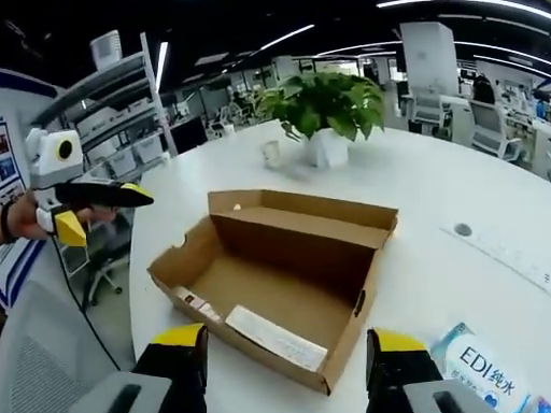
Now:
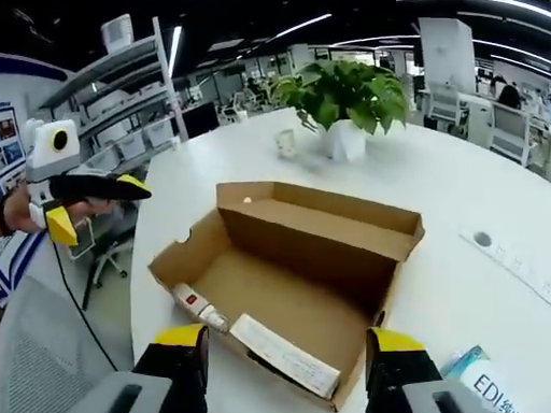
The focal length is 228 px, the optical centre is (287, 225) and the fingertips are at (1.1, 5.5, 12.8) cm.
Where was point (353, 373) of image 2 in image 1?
[340, 349]
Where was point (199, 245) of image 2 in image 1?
[194, 250]
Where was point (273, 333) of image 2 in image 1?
[265, 320]
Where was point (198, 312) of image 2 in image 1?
[196, 308]
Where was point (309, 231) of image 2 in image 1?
[295, 230]
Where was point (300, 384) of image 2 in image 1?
[292, 362]
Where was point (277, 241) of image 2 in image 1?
[266, 242]
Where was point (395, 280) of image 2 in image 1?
[373, 266]
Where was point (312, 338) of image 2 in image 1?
[300, 322]
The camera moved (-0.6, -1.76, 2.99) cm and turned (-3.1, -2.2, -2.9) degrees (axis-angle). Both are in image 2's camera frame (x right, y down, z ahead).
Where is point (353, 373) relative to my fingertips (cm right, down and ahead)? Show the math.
In image 1: (340, 349)
Lens distortion: too large to triangulate
Depth ≈ 13.6 cm
Right of the camera ≈ 4.9 cm
Down from the camera ≈ 10.9 cm
From the fingertips = (right, down, depth) - fingertips = (4.9, 10.9, 13.6) - (1.1, 5.5, 12.8) = (3.8, 5.4, 0.8) cm
Would the fingertips close on that exact spot? no
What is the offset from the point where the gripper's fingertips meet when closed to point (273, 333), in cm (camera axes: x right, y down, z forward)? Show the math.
In image 1: (265, 320)
Lens distortion: too large to triangulate
Depth ≈ 20.1 cm
Right of the camera ≈ -1.3 cm
Down from the camera ≈ 10.4 cm
From the fingertips = (right, down, depth) - fingertips = (-1.3, 10.4, 20.1) - (1.1, 5.5, 12.8) = (-2.4, 4.9, 7.3) cm
Would the fingertips close on that exact spot? no
